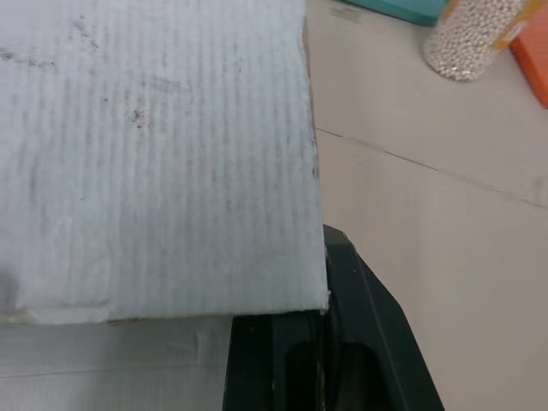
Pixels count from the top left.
Looking through the camera, the point at (163, 134) is about 60 millimeters away.
The distance between the lens and the point at (431, 192) is 212 millimeters.
The point at (431, 192) and the point at (132, 133) are 196 millimeters apart.
The range from the camera to the point at (132, 133) is 60 millimeters.
The 3D distance between the point at (273, 80) and the point at (137, 119) comes to 26 millimeters.
